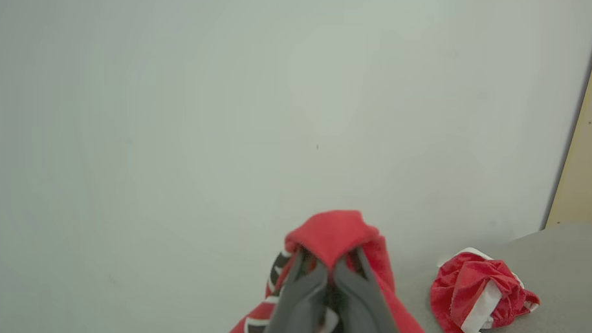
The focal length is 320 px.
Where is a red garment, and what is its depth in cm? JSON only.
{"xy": [481, 298], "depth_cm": 48.9}
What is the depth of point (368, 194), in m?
0.811
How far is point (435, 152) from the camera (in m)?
0.912
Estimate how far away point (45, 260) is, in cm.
46.0
